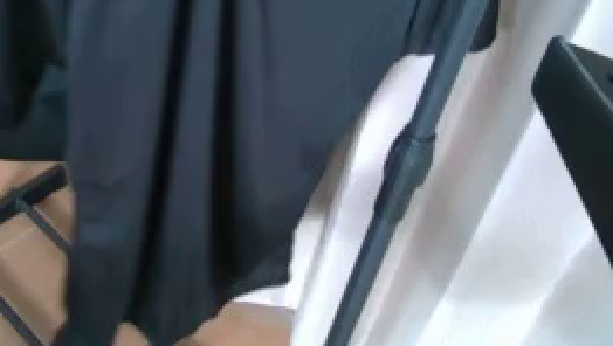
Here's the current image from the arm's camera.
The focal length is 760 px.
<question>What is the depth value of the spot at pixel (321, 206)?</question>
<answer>From where the picture was taken, the spot at pixel (321, 206) is about 46.1 in away.</answer>
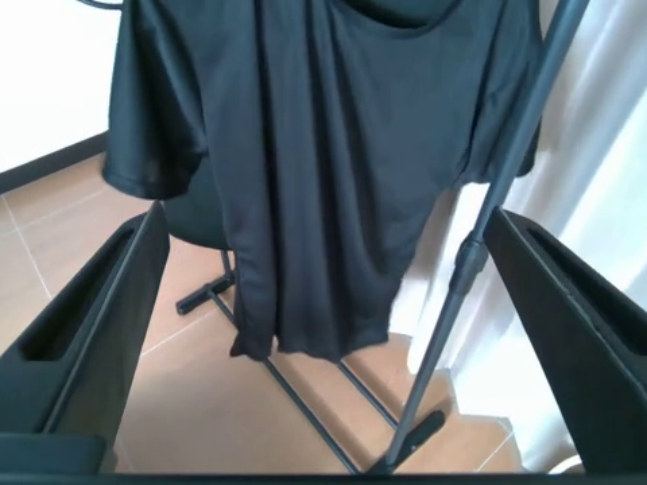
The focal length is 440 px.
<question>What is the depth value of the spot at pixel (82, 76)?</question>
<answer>From where the picture was taken, the spot at pixel (82, 76) is about 66.9 in away.</answer>
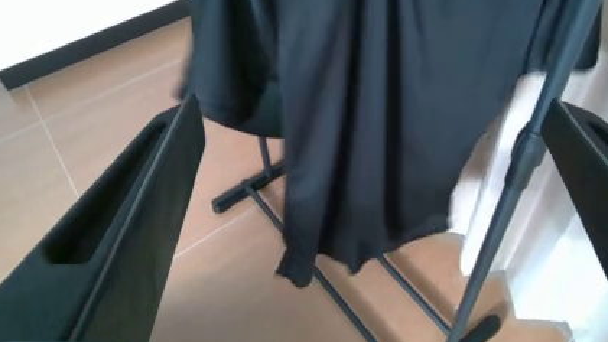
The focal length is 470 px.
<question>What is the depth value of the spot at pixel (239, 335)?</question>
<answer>From where the picture was taken, the spot at pixel (239, 335) is about 46.9 in away.</answer>
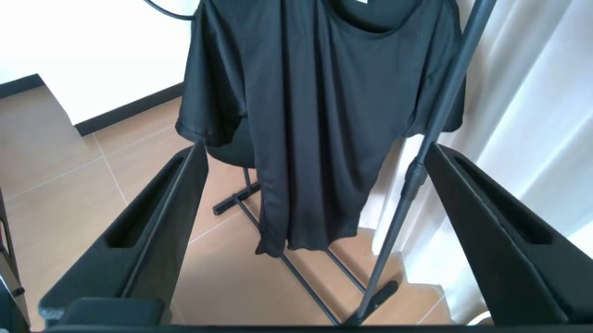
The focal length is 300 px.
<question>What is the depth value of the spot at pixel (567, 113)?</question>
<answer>From where the picture was taken, the spot at pixel (567, 113) is about 21.0 in away.</answer>
